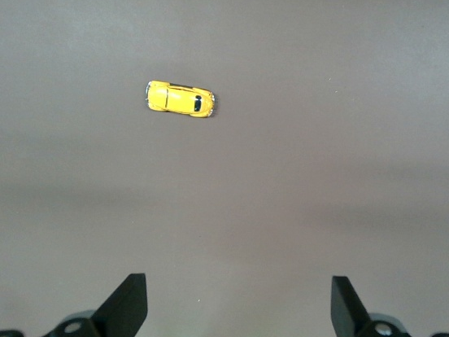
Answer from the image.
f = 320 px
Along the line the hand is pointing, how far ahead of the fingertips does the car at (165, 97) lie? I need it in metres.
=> 0.352 metres
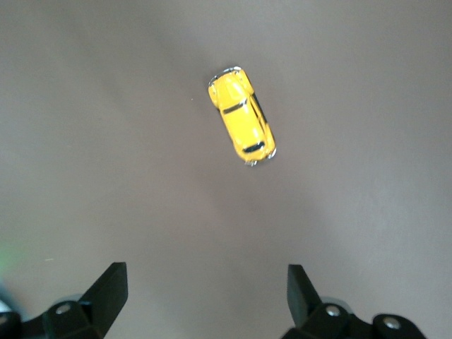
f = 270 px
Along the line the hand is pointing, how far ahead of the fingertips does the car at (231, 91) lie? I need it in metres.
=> 0.143 metres
